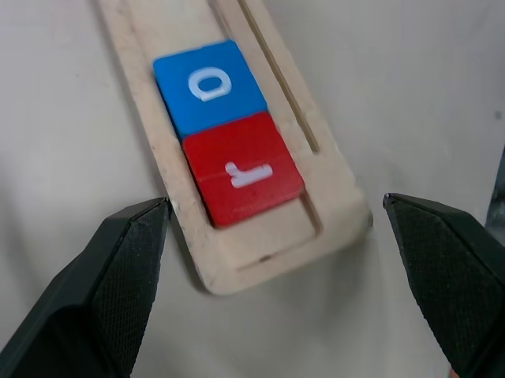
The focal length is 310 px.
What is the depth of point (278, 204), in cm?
9.7
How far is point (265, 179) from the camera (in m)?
0.10
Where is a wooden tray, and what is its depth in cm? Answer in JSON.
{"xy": [242, 255], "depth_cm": 9.7}
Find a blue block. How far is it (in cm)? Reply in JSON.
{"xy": [209, 88], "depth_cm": 10.3}
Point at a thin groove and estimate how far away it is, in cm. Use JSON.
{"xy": [298, 114], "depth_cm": 11.4}
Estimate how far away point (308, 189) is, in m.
0.11
